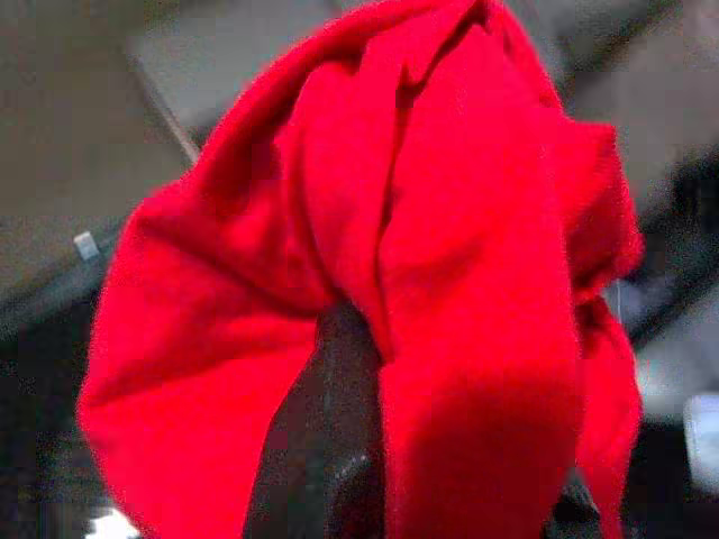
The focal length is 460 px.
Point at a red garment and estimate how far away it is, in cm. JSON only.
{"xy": [402, 171], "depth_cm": 6.9}
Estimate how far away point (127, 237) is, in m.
0.104
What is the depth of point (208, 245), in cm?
9.7
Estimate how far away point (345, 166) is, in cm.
7.3
